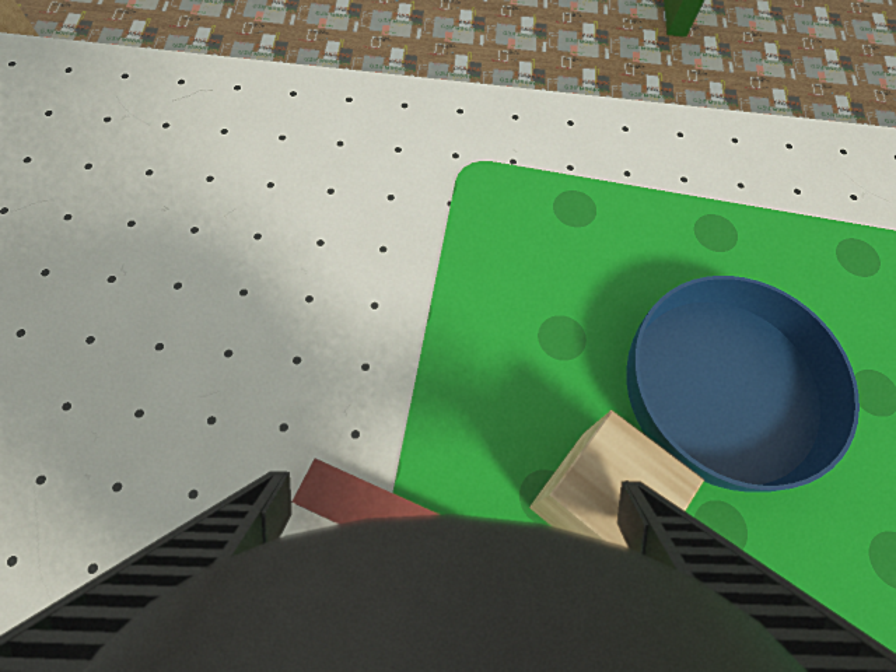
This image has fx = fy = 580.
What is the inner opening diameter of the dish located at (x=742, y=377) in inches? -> 2.3 inches.
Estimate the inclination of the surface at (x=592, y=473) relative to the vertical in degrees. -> 90 degrees.
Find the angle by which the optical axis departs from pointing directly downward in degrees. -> 23 degrees.
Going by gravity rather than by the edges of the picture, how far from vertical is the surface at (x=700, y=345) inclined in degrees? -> 90 degrees.
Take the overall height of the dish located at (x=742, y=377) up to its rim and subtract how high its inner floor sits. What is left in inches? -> 0.5 inches.
